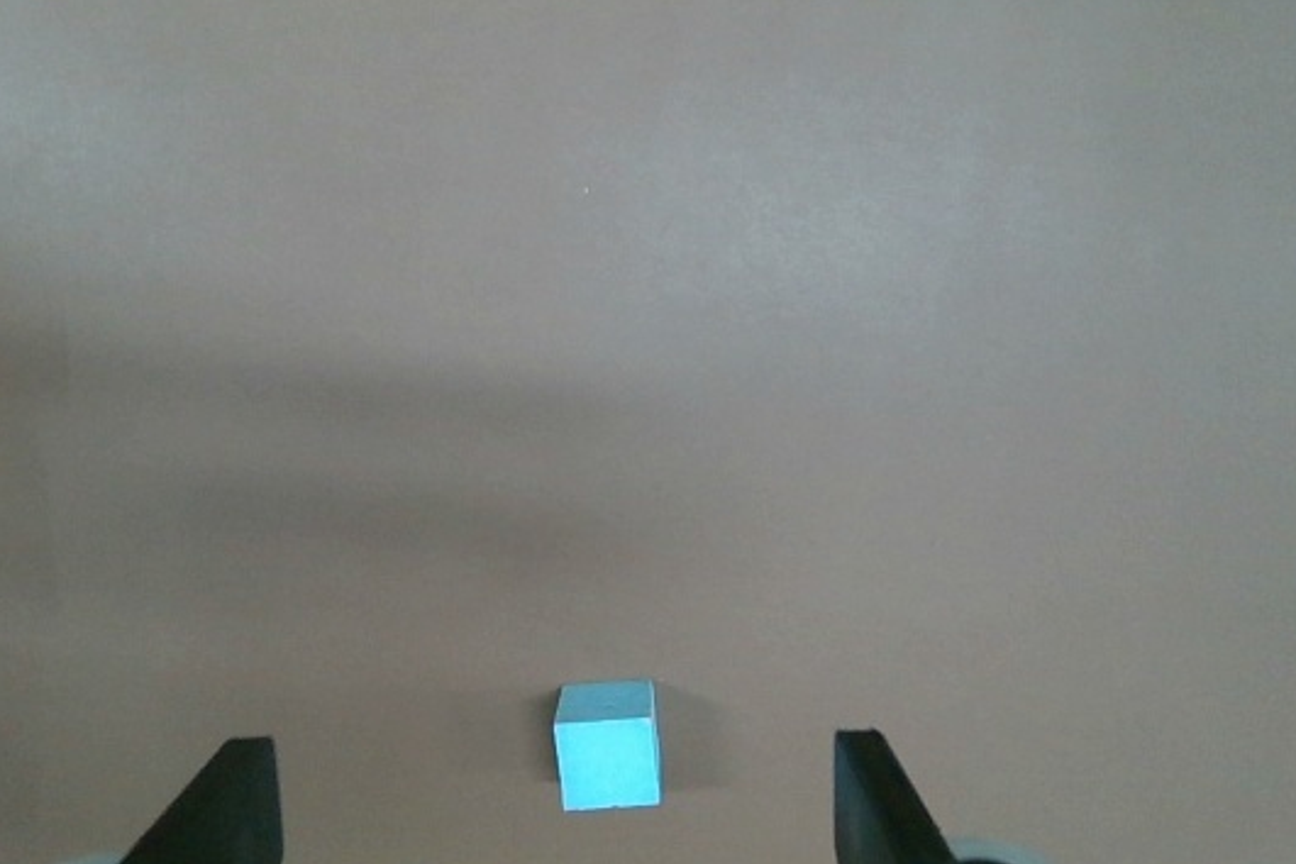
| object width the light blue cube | 6cm |
